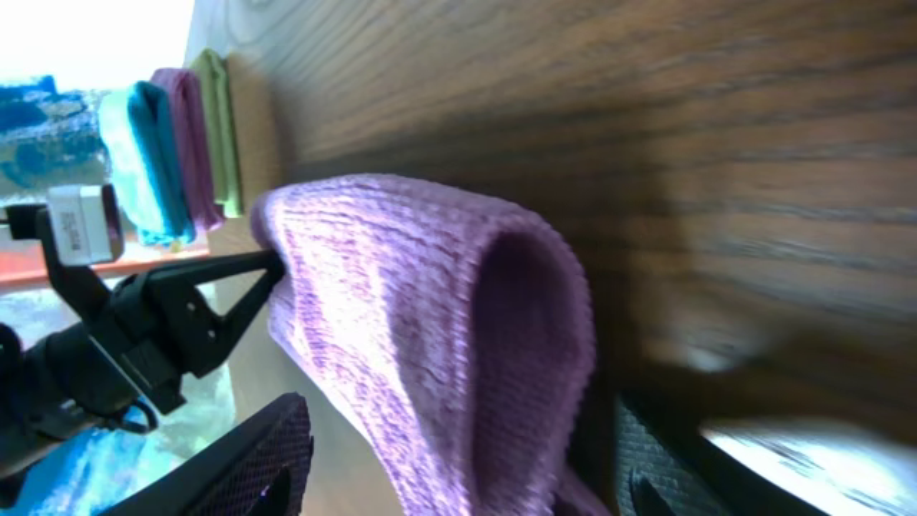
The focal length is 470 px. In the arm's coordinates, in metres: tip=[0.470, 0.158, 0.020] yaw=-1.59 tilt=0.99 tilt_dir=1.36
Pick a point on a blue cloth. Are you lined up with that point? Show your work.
Blue cloth: pixel (135, 116)
Where the gripper would land, going straight down: (499, 407)
Offset right in the picture: about -0.436 m
Offset up in the picture: about 0.068 m
Picture right, in the arm's axes = (cos(yaw), sin(yaw)) = (cos(-1.59), sin(-1.59)) = (-0.019, -1.000)
Picture up, in the arm's axes = (-sin(yaw), cos(yaw)) = (1.000, -0.019)
Move = offset right * picture right + offset up * picture up = -0.436 * (-0.019, -1.000) + 0.068 * (1.000, -0.019) = (0.076, 0.435) m
Target = tip + move = (0.470, 0.158) + (0.076, 0.435) = (0.546, 0.593) m
Length of the move = sqrt(0.076^2 + 0.435^2) = 0.442 m
Lined up (within 0.02 m)? 0.442 >= 0.02, so no
